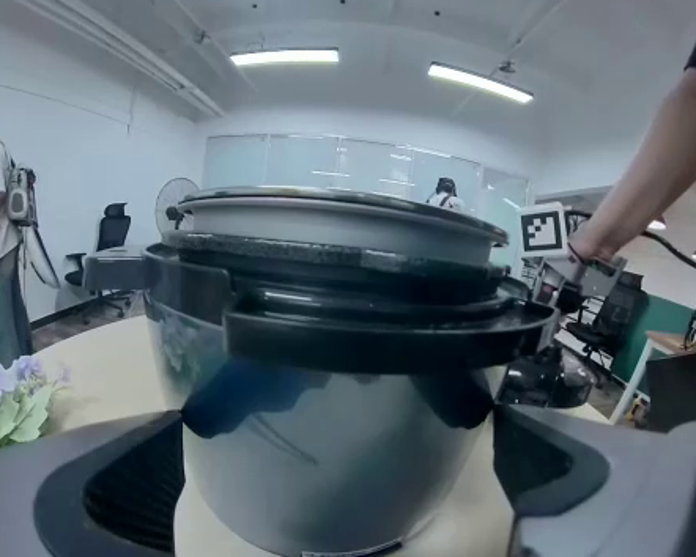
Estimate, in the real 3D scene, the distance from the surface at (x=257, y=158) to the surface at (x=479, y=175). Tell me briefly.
The straight-line distance between the surface at (x=257, y=158) and the surface at (x=479, y=175) is 362.4 cm.
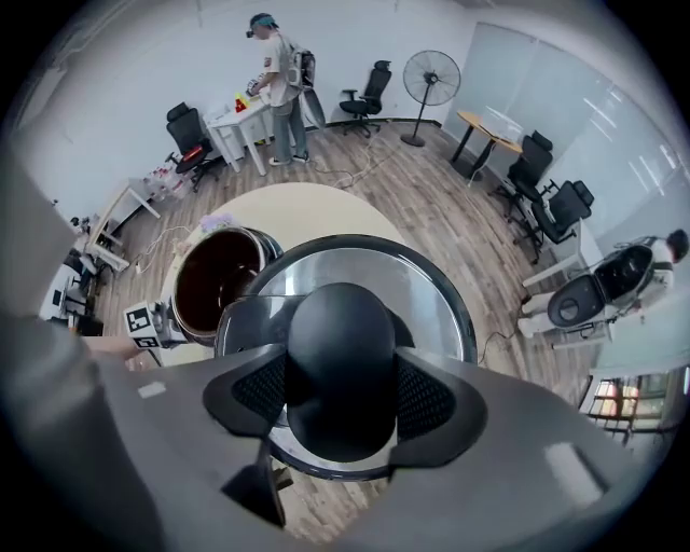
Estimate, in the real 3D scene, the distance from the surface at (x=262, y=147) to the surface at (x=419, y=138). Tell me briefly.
The straight-line distance between the surface at (x=262, y=147) and the surface at (x=419, y=138) is 269.7 cm.
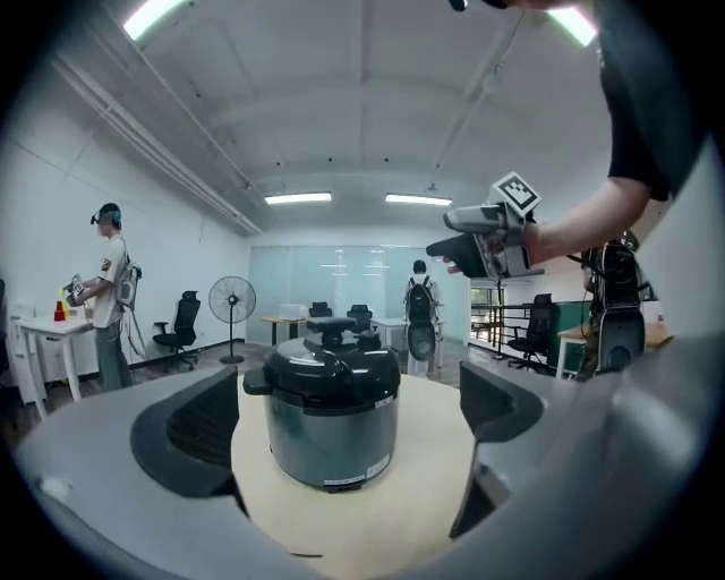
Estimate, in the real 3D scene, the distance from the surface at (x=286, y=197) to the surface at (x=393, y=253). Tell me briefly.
The straight-line distance between the surface at (x=286, y=197) and the surface at (x=393, y=253) is 266.9 cm.
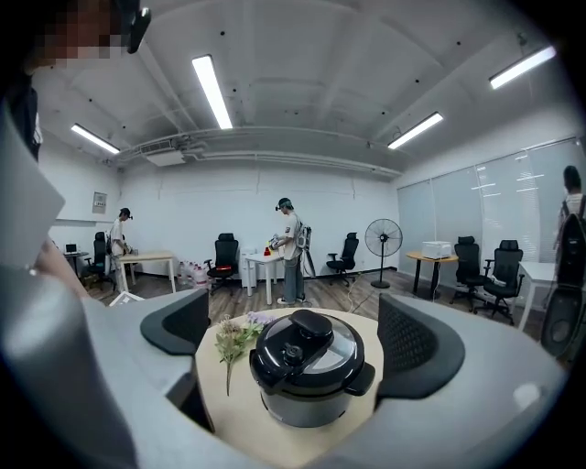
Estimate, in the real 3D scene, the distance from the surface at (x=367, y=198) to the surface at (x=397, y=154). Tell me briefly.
The straight-line distance between the surface at (x=367, y=198) and the surface at (x=397, y=154) is 176.3 cm.
